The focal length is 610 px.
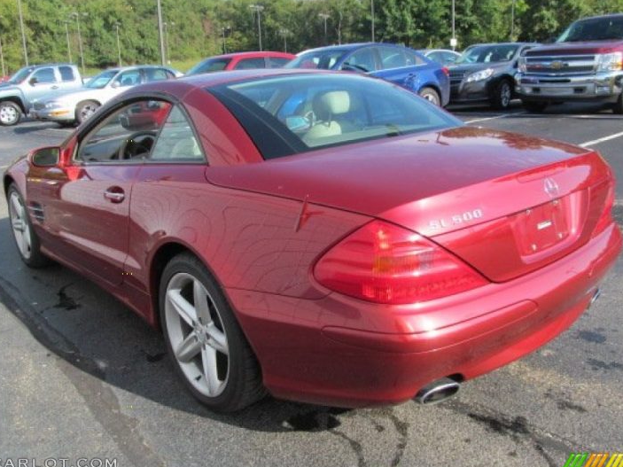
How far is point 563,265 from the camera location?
7.86ft

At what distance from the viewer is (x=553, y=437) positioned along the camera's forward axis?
2.44 metres

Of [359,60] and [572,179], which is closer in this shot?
[572,179]

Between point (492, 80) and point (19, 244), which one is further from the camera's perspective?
point (492, 80)

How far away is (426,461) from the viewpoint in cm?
235

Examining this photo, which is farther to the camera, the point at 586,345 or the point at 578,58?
the point at 578,58

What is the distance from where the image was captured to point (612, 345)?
315cm

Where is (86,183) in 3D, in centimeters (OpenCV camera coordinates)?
(-132, -29, 355)

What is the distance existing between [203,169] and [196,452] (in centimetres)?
118

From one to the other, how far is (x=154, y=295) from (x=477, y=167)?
65.0 inches

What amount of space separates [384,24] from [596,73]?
2618 inches

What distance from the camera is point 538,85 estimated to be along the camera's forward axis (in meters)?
11.8

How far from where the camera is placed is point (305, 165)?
2.40 m

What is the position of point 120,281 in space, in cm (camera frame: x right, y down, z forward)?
(-103, 26, 329)

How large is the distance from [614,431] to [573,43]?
1091 centimetres

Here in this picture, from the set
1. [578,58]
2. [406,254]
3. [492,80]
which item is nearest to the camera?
[406,254]

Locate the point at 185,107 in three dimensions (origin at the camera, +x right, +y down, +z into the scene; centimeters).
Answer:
(-60, -60, 293)

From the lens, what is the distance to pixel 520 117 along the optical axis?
12387 millimetres

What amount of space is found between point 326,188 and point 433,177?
0.38 m

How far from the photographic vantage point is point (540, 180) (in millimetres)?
2332

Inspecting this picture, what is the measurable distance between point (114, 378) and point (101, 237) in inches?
31.7

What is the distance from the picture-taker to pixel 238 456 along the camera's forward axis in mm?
2422

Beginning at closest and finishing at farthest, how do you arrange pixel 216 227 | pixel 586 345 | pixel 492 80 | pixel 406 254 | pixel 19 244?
pixel 406 254 < pixel 216 227 < pixel 586 345 < pixel 19 244 < pixel 492 80
